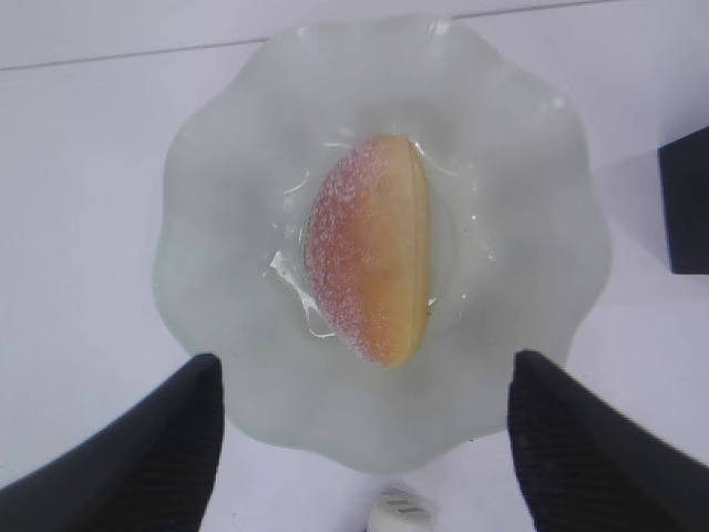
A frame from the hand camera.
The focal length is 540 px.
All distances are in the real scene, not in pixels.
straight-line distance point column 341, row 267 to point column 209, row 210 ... 7.7 centimeters
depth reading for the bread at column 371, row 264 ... 25.4 centimeters
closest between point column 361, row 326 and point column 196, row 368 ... Point column 196, row 368
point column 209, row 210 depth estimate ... 27.9 centimeters
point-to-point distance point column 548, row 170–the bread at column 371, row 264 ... 10.1 centimeters
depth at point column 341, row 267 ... 25.6 centimeters
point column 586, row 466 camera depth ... 8.4 centimeters
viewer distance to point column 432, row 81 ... 28.2 centimeters
